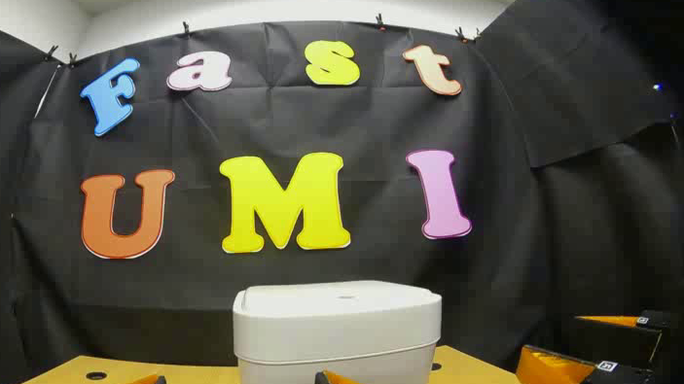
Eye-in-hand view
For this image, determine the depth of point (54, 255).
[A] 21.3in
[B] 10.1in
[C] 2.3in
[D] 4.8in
[A]

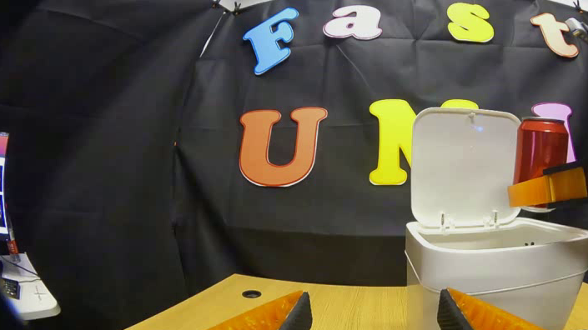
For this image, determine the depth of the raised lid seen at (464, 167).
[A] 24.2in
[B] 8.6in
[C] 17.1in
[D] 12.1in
[D]

